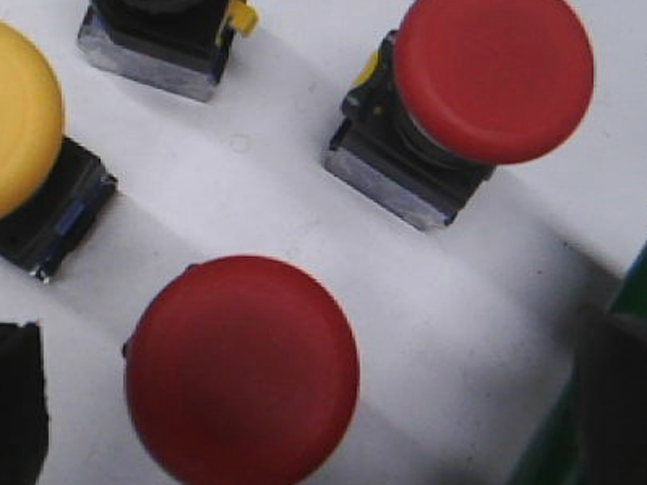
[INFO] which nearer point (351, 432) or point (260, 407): point (260, 407)
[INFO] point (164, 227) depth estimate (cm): 20.6
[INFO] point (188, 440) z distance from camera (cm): 12.7
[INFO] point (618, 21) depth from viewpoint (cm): 23.6
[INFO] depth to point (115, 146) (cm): 20.7
